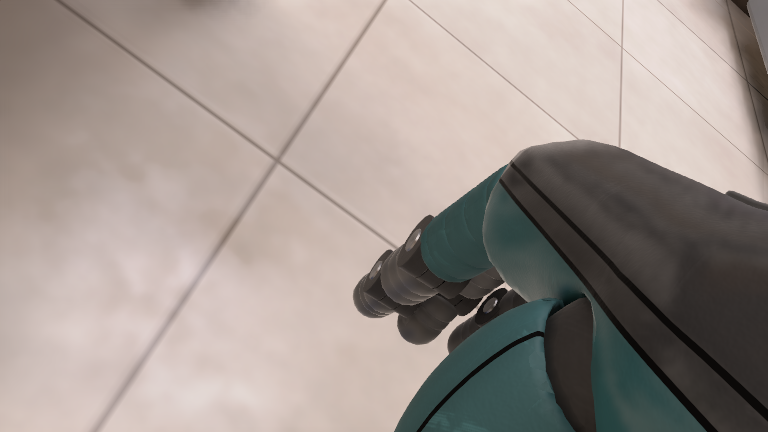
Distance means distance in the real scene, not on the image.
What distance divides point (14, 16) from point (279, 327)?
0.321 m

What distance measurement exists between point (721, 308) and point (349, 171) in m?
0.630

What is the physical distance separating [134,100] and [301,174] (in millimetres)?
155

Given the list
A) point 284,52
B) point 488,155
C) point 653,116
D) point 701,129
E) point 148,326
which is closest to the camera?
point 148,326

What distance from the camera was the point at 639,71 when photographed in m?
1.340

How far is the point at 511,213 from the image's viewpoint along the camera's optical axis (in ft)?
0.398

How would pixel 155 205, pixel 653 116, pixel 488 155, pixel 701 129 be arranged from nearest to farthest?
pixel 155 205 → pixel 488 155 → pixel 653 116 → pixel 701 129

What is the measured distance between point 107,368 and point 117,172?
15.7 cm

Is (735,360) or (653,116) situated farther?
(653,116)

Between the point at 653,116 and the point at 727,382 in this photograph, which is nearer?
the point at 727,382

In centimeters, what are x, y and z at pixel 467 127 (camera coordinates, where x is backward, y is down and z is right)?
(-86.7, -10.7, 10.1)

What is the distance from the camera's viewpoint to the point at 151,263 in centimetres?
51.0

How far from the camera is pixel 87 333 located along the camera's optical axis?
45.5cm

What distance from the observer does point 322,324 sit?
1.868 ft

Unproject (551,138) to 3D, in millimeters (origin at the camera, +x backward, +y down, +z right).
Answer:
(-980, -106, 229)

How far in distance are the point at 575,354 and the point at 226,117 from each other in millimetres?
584

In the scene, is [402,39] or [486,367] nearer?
[486,367]

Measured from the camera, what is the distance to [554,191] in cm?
11.2

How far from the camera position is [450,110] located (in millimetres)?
866

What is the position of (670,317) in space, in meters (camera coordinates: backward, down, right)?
(-0.072, 0.010, 0.029)

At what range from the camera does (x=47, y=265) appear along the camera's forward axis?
18.31 inches

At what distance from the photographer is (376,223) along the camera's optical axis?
674mm

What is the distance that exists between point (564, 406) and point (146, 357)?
0.428 m
